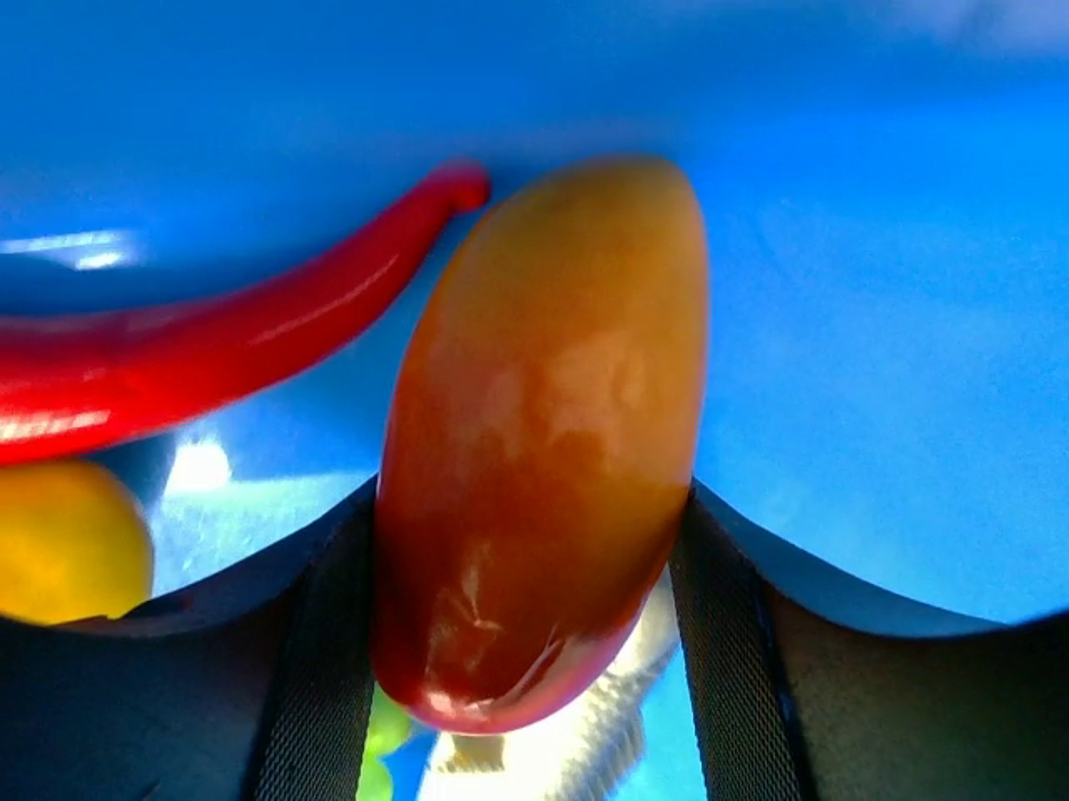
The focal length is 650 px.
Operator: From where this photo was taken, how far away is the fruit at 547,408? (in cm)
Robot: 9.8
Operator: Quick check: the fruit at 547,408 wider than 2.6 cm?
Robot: Yep.
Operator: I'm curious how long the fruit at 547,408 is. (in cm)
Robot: 9.9
